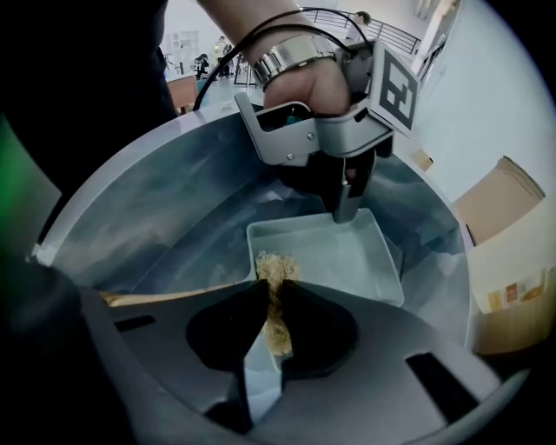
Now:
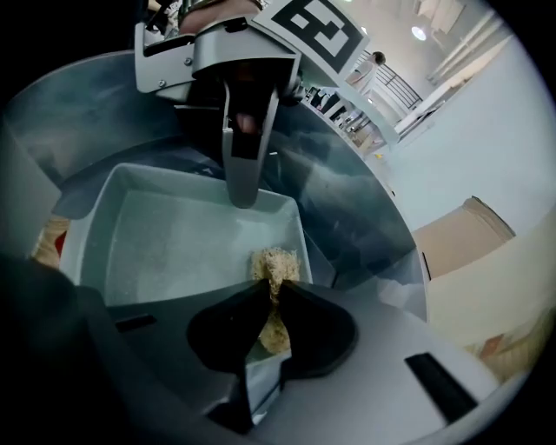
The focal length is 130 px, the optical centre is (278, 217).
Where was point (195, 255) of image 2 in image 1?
[319, 269]
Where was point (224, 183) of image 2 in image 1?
[331, 214]
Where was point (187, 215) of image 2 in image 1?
[303, 243]
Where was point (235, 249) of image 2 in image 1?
[340, 256]
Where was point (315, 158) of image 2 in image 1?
[380, 174]
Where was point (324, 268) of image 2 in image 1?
[394, 251]
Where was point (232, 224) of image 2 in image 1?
[332, 239]
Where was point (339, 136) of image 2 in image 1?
[396, 157]
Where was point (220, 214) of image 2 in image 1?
[322, 234]
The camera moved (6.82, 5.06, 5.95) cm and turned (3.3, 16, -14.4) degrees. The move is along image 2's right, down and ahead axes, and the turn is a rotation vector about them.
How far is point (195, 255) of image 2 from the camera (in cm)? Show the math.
Same point in image 1: (319, 269)
Lens distortion: too large to triangulate
Depth by eye ≈ 11.1 cm
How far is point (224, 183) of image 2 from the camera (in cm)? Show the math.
Same point in image 1: (331, 214)
Lens distortion: small
With the camera's turn undone = (331, 214) rotated by (-3.3, -16, 14.4) degrees = (291, 229)
Parallax in x = 291 − 224 = 67 px
Pixels from centre = 291 − 278 = 13 px
Depth = (focal length × move right − pixels from centre × move ahead) / parallax = (130 × 6.82 − 13 × 5.95) / 67 = (886.6 − 77.35) / 67 = 809.25 / 67 = 12.1 cm
